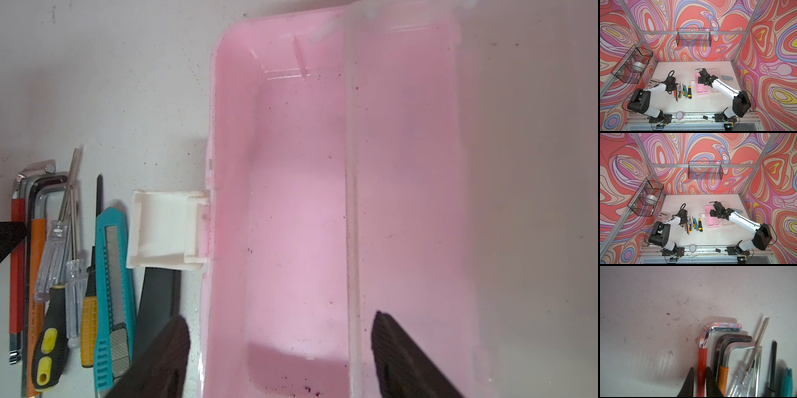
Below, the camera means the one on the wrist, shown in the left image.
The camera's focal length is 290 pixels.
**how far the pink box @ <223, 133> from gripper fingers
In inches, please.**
It measures 5 inches.

